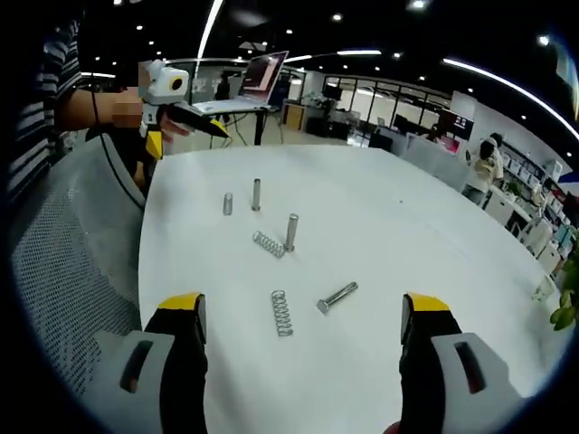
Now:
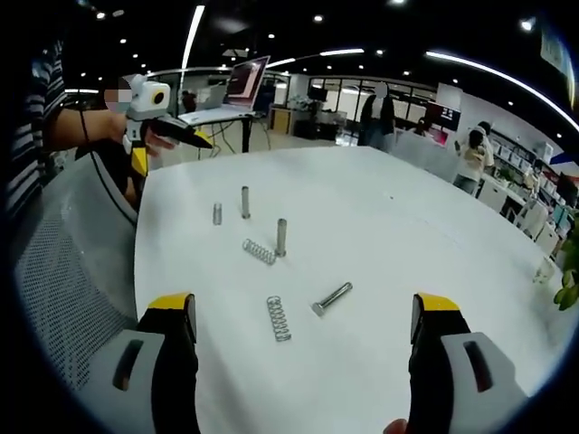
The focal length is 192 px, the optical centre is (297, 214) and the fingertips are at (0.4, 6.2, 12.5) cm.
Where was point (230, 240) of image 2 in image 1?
[239, 230]
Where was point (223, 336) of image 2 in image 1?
[225, 329]
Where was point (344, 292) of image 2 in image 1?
[349, 291]
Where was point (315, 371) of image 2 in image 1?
[314, 368]
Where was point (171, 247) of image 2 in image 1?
[179, 234]
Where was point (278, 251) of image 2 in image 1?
[286, 246]
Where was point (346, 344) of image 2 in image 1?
[346, 344]
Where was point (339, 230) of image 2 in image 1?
[348, 229]
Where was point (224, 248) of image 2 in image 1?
[233, 238]
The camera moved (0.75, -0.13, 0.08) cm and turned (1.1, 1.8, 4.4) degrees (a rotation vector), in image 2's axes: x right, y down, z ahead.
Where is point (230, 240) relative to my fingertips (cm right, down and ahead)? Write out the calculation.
Same point in image 1: (239, 230)
Lens distortion: small
With the camera's turn undone = (239, 230) rotated by (-1.1, -1.8, -4.4) degrees = (234, 239)
Parallax in x = 234 - 230 = 4 px, too small to triangulate
Depth ≈ 28.8 cm
Right of the camera ≈ -10.5 cm
Down from the camera ≈ 4.0 cm
Offset = (right, down, depth) - fingertips = (-10.5, 4.0, 28.8) - (0.4, 6.2, 12.5) = (-10.9, -2.2, 16.3) cm
Would the fingertips close on that exact spot? no
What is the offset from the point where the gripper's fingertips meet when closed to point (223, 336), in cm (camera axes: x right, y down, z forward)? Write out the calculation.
Same point in image 1: (225, 329)
Lens distortion: too large to triangulate
Depth ≈ 15.7 cm
Right of the camera ≈ -7.5 cm
Down from the camera ≈ 12.5 cm
Offset = (right, down, depth) - fingertips = (-7.5, 12.5, 15.7) - (0.4, 6.2, 12.5) = (-7.9, 6.3, 3.2) cm
Would the fingertips close on that exact spot? no
